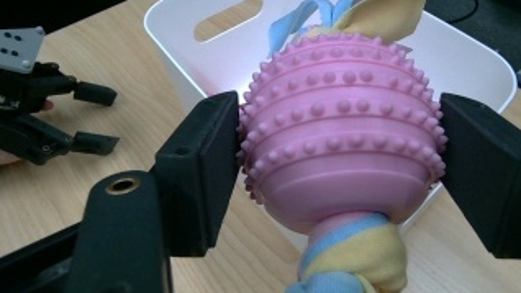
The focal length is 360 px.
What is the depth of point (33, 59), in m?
0.299
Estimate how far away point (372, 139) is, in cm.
7.6
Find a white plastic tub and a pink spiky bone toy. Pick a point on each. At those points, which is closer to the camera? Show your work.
White plastic tub: at (212, 66), depth ≈ 38.0 cm
Pink spiky bone toy: at (344, 138), depth ≈ 7.6 cm
Depths: 7.6 < 38.0
Closer: pink spiky bone toy
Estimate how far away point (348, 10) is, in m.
0.101
